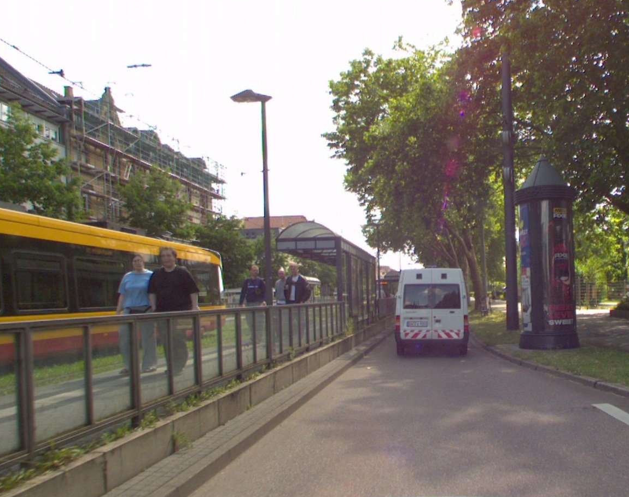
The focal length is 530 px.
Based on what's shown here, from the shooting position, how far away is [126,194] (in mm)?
45724

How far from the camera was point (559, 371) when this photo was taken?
8973mm

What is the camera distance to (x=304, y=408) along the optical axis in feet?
24.6

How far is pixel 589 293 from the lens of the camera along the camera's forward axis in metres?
33.8

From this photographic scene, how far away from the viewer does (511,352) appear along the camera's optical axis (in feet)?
41.7

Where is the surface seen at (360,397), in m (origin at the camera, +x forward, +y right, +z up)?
(8.04, 0.74, -2.26)

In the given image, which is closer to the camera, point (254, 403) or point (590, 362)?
point (254, 403)

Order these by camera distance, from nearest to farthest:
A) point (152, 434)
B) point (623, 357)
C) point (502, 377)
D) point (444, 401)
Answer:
point (152, 434)
point (444, 401)
point (502, 377)
point (623, 357)

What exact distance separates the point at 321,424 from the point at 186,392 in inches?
67.2

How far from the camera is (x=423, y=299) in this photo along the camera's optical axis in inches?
603

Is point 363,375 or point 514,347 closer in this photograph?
point 363,375

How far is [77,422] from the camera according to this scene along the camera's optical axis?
164 inches

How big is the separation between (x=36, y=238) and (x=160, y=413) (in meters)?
8.81

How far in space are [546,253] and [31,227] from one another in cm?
1188

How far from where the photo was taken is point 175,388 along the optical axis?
5.49m

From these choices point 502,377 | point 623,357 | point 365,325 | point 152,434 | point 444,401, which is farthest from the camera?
point 365,325

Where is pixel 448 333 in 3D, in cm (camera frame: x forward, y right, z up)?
(1263, 336, -206)

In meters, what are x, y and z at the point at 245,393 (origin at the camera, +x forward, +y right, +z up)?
(6.85, -0.80, -1.80)

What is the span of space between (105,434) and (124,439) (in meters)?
0.21

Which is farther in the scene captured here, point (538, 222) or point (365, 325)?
point (365, 325)

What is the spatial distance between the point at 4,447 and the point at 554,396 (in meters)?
6.51

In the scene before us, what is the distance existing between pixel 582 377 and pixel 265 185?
6.23 m

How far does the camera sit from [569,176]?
1610 cm
